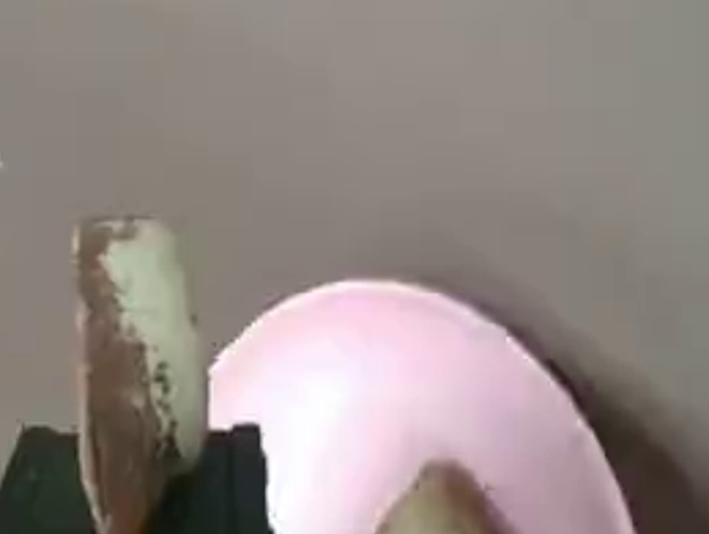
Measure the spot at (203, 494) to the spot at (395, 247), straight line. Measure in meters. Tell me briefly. 0.29 meters
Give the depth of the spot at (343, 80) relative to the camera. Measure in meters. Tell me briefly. Estimated at 0.44 meters.
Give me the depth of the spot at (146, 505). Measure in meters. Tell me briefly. That's 0.13 meters.
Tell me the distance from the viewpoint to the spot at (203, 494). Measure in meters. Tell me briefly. 0.13 meters from the camera.
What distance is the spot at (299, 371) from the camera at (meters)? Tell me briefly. Approximately 0.42 meters.
